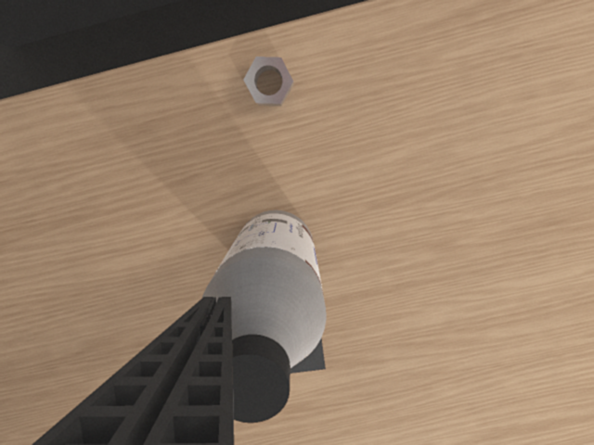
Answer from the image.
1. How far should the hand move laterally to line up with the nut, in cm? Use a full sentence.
The sideways correction needed to align the end effector with the nut is 1.0 cm right.
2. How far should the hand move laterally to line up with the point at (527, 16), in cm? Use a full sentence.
The sideways correction needed to align the end effector with the point at (527, 16) is 21.1 cm right.
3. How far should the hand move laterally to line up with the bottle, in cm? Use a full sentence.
The sideways correction needed to align the end effector with the bottle is 2.0 cm right.
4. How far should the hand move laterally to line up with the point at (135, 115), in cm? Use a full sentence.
The sideways correction needed to align the end effector with the point at (135, 115) is 9.3 cm left.
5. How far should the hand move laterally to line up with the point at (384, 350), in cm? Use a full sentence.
The sideways correction needed to align the end effector with the point at (384, 350) is 12.1 cm right.
